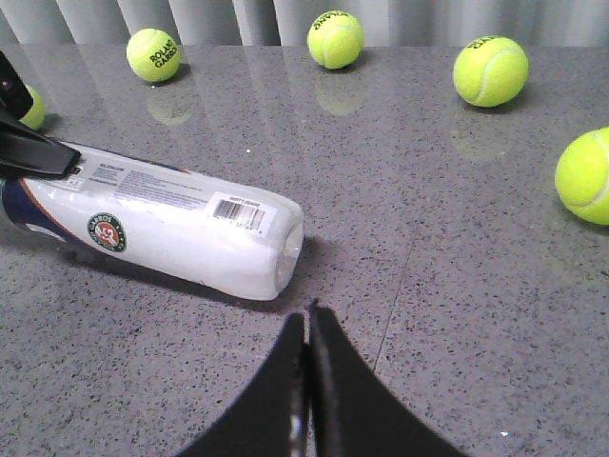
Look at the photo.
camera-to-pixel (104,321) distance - 328 mm
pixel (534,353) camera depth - 258 mm
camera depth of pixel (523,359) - 257 mm
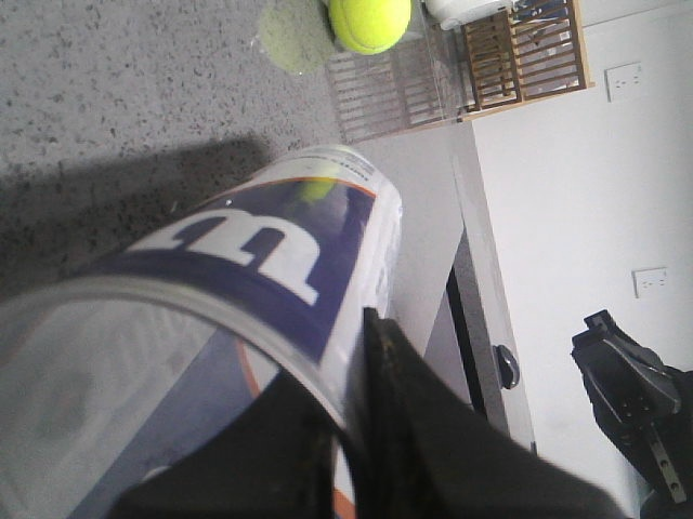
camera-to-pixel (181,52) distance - 199 mm
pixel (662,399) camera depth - 350 mm
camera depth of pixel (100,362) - 148 mm
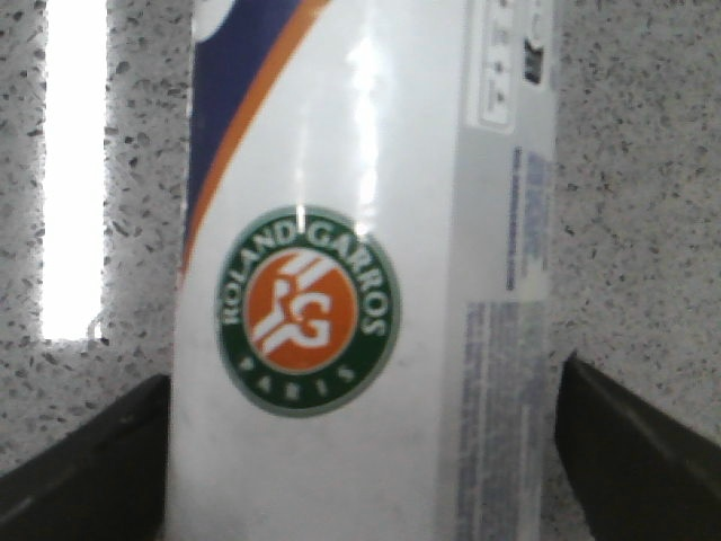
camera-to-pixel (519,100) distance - 77 mm
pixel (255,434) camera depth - 71 mm
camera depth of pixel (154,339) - 125 mm
